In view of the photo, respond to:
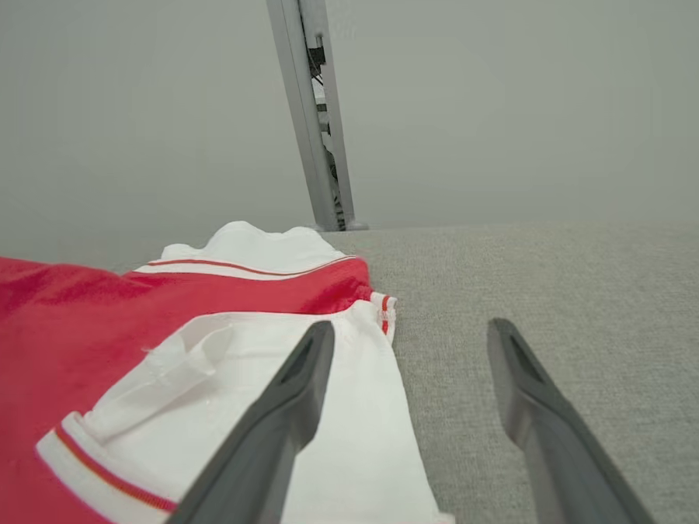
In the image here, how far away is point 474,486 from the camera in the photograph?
0.437 feet

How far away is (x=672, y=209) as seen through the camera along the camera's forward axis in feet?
1.846

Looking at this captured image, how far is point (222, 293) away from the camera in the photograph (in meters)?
0.257

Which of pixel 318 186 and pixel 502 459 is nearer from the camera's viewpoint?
pixel 502 459

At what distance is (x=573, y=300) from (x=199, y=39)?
0.552 meters

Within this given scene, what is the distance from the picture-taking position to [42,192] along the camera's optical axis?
0.668 meters

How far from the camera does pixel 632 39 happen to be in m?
0.468

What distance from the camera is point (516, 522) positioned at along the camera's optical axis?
0.394 ft

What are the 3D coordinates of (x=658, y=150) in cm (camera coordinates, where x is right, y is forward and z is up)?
(46.1, 52.4, 17.0)

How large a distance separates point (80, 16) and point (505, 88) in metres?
0.553

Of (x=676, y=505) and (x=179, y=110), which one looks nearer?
(x=676, y=505)

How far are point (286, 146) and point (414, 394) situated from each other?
1.641ft

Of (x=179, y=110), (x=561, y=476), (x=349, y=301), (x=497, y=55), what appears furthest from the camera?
(x=179, y=110)

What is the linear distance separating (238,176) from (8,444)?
19.63 inches

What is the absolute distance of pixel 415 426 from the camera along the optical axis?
15.9 cm

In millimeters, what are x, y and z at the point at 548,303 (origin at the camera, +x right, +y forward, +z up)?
(123, 221, -25)

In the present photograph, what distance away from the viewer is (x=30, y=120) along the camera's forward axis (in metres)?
0.613

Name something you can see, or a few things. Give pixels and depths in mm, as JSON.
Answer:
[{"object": "metal post", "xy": [307, 105], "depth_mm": 575}]
